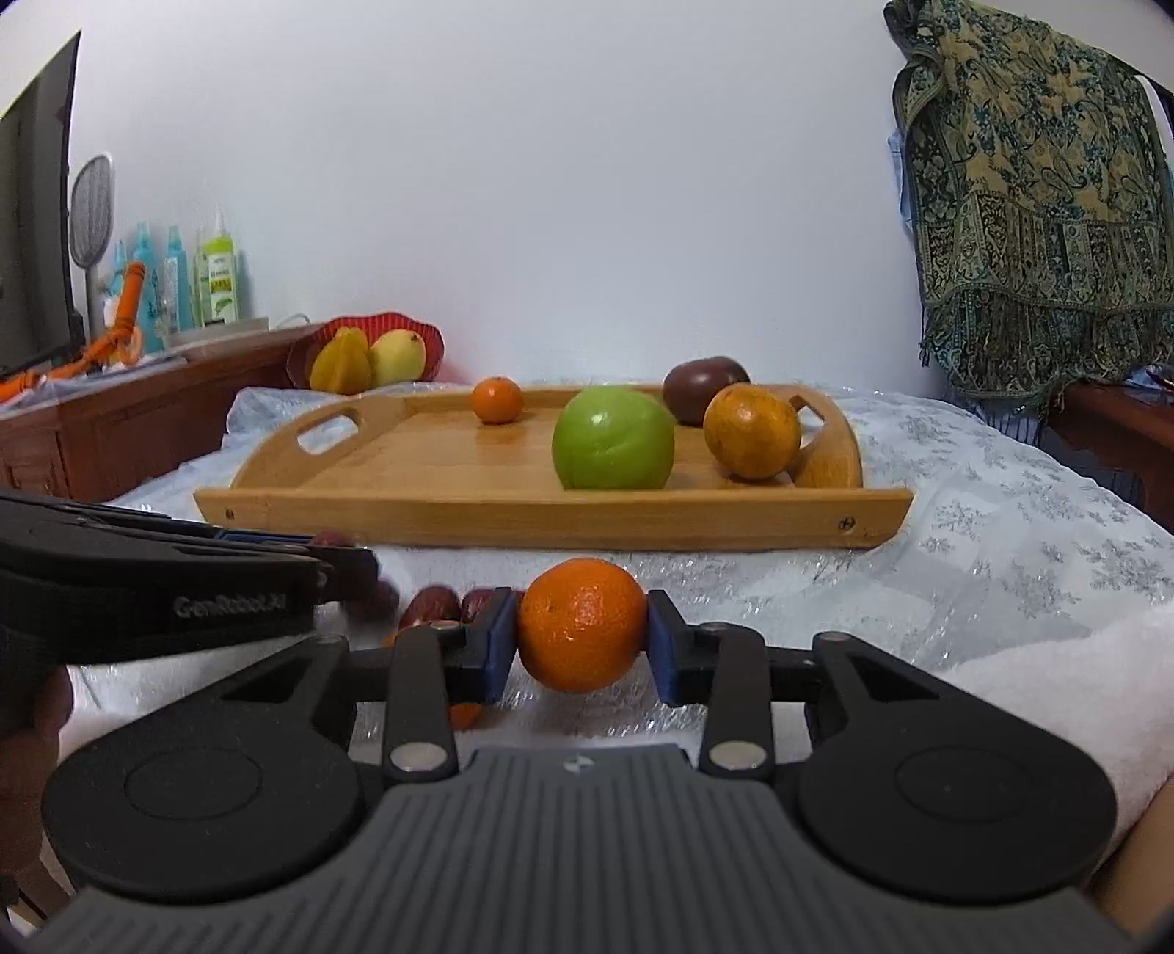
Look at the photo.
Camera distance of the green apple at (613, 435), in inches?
Its depth is about 9.4 inches.
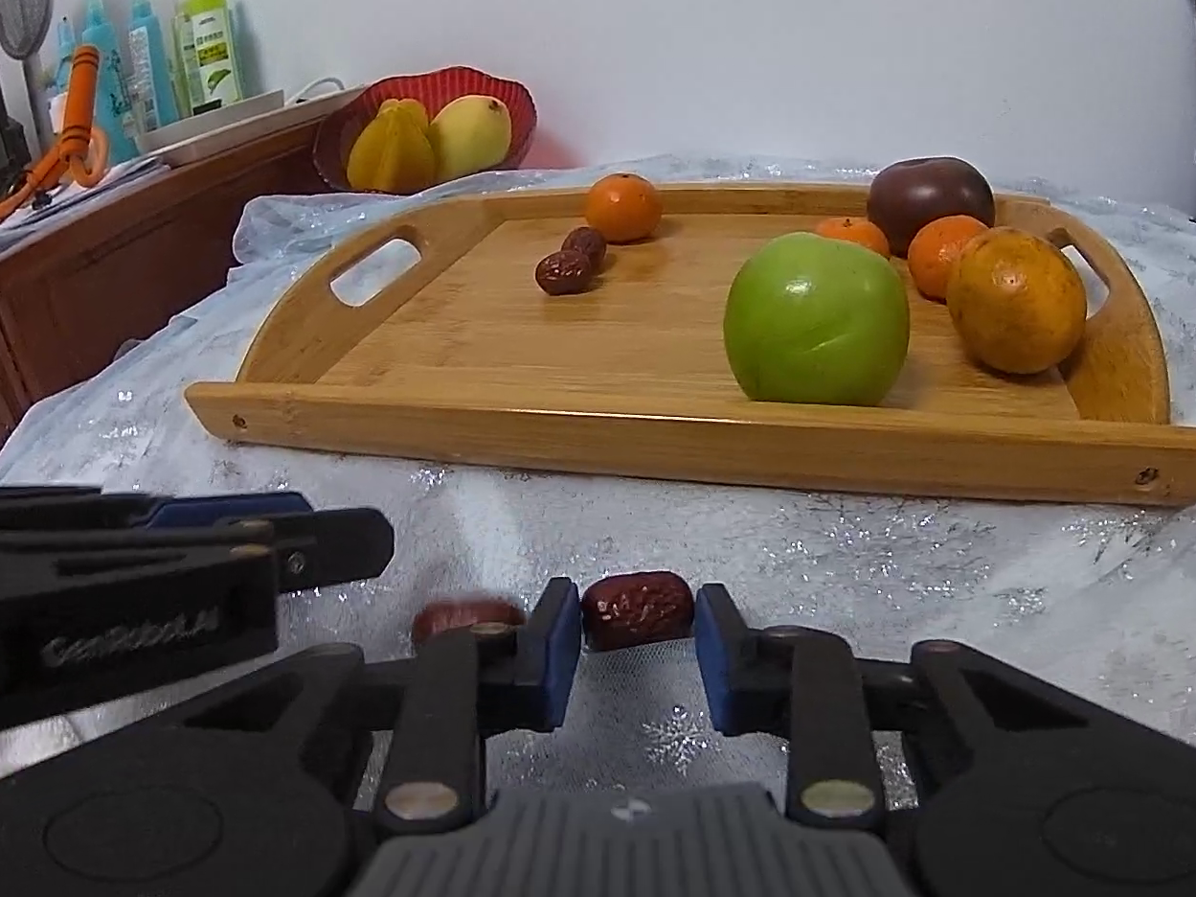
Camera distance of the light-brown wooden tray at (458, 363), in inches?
Its depth is about 11.3 inches.
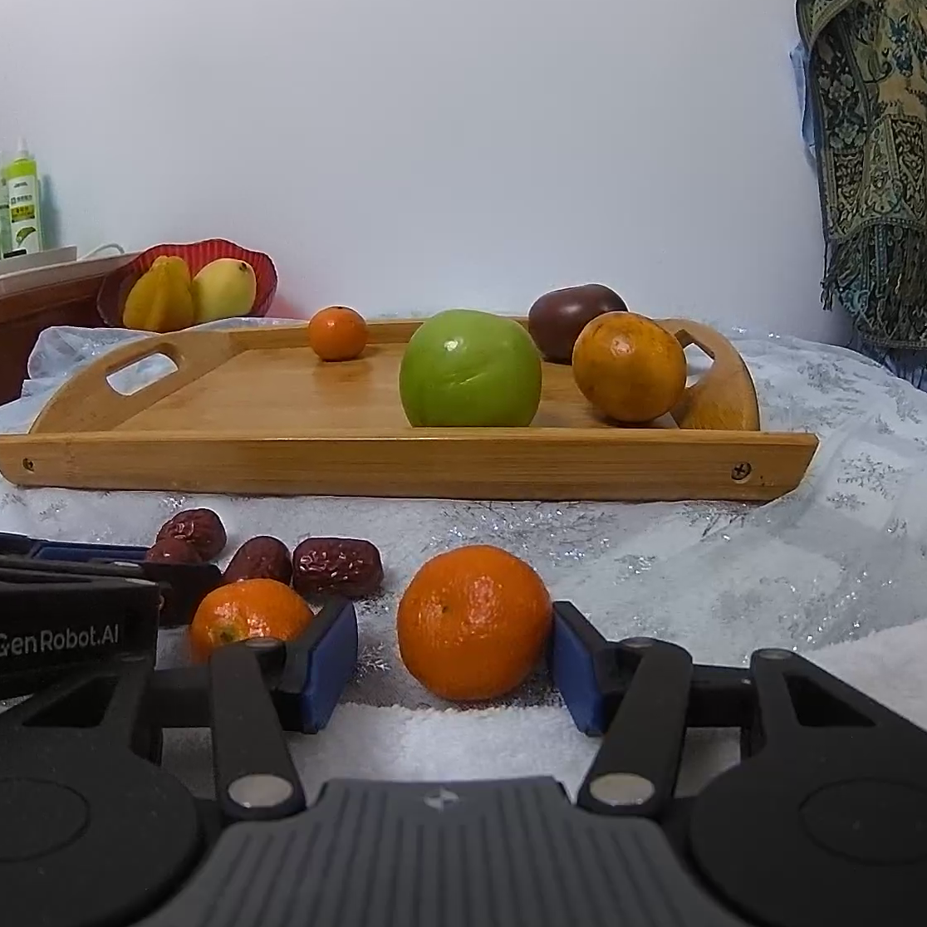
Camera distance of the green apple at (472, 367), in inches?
Its depth is about 9.1 inches.
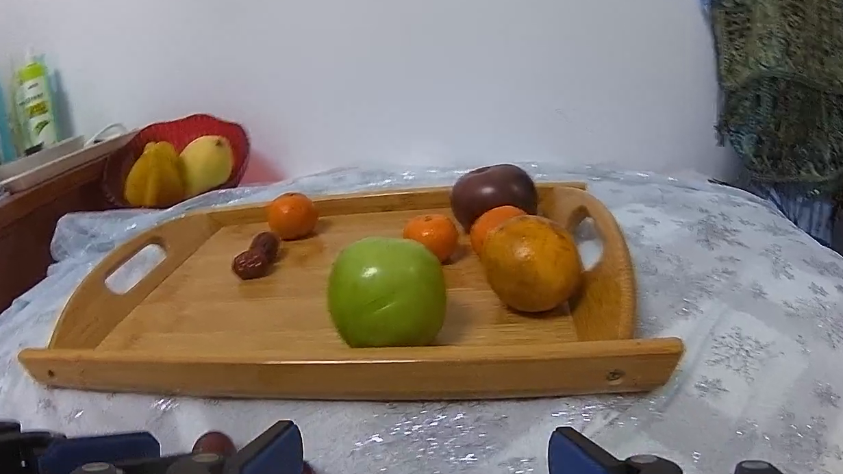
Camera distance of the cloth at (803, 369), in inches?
Its depth is about 8.7 inches.
